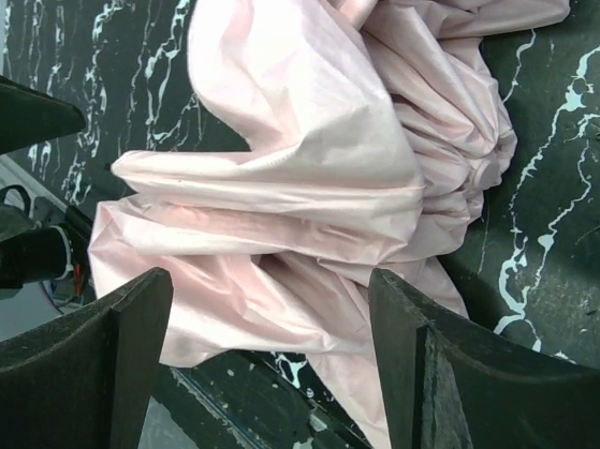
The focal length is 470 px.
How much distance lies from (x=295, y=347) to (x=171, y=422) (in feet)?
1.004

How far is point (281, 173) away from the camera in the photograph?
0.173 meters

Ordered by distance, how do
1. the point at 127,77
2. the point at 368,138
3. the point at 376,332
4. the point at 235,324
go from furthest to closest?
1. the point at 127,77
2. the point at 235,324
3. the point at 368,138
4. the point at 376,332

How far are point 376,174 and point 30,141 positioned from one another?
22.9cm

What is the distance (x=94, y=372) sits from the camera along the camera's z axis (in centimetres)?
9.0

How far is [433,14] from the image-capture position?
8.09 inches

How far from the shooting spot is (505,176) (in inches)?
9.69

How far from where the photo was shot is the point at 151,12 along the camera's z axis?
1.377 ft

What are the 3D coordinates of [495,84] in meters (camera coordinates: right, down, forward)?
(0.089, -0.064, 0.213)

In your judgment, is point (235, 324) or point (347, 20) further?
point (235, 324)

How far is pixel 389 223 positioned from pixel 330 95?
5.7 cm

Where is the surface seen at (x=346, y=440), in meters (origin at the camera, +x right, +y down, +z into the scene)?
(0.033, 0.154, 0.330)

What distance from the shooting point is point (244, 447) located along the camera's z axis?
397 millimetres

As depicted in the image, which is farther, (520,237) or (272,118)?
(520,237)

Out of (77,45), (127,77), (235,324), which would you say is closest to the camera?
(235,324)

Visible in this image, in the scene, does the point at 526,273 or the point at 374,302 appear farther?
the point at 526,273

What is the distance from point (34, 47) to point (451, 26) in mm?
554

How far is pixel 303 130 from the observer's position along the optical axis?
158 millimetres

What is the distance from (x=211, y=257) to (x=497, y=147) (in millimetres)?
153

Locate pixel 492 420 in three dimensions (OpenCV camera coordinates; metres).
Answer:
(0.026, 0.026, 0.062)

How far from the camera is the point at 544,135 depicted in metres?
0.233

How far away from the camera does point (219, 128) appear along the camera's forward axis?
37.8cm

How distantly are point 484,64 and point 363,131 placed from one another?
117mm
